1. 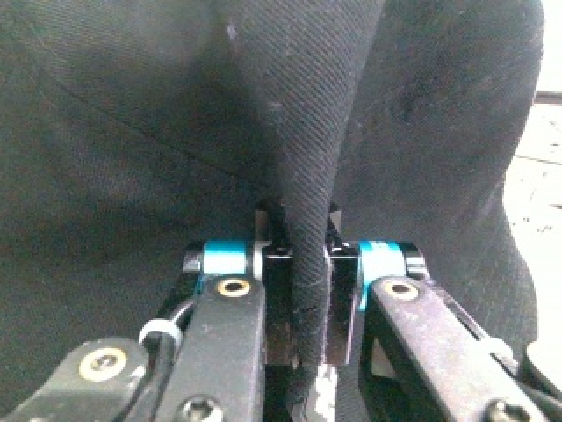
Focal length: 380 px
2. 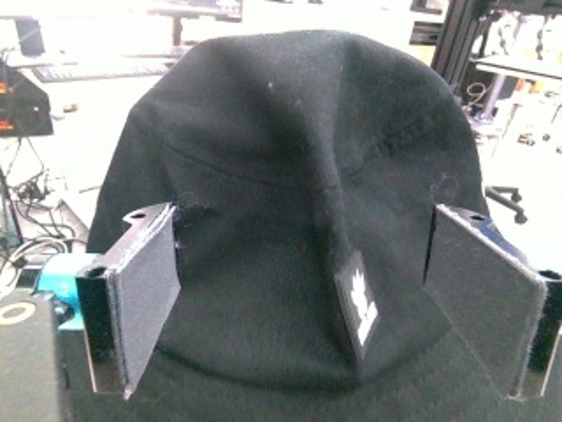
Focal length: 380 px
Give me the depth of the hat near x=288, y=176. 160 millimeters
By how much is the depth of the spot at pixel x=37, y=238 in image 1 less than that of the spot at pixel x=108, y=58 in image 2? 1268 millimeters
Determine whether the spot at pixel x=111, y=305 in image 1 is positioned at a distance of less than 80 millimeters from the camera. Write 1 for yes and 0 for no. 0
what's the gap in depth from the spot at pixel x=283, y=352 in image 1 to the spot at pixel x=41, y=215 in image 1 58 millimeters
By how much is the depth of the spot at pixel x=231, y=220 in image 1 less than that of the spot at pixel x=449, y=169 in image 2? 44 millimeters
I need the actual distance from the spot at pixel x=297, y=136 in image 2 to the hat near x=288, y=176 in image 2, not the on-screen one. 17 millimeters
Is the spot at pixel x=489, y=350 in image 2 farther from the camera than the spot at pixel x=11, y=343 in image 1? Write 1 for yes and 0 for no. 0
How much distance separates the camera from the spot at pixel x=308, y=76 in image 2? 157 millimeters
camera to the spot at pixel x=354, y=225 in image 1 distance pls 167 millimeters
